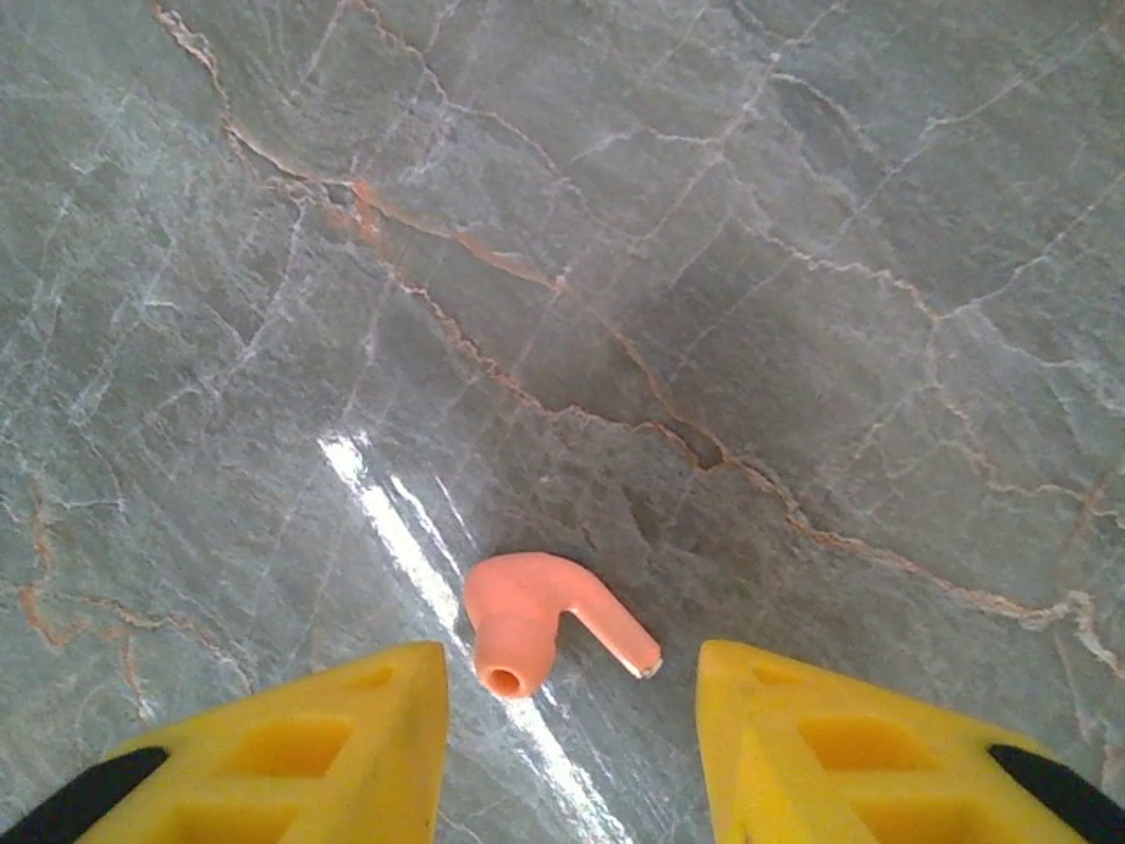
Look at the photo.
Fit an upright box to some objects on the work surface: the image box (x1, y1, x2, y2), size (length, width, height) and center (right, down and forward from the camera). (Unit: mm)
orange plastic hook: [464, 552, 661, 698]; [30, 18, 17]; [-1, 31, 105] mm

